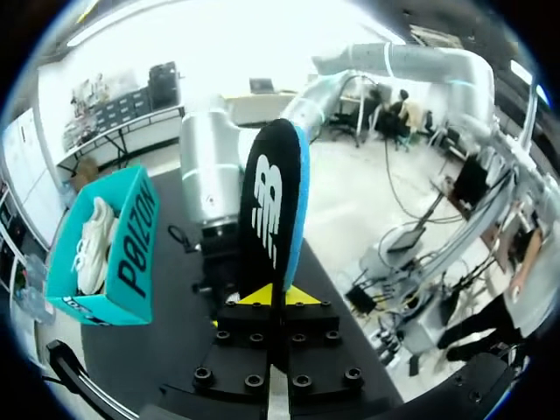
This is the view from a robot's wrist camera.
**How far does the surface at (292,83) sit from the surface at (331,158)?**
1.49 meters

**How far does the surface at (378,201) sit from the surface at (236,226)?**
1.93 meters

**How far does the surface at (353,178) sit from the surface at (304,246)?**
1.91 meters

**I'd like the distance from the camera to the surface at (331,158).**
2.37 meters

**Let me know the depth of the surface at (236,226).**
0.27 meters

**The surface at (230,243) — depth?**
0.26 meters

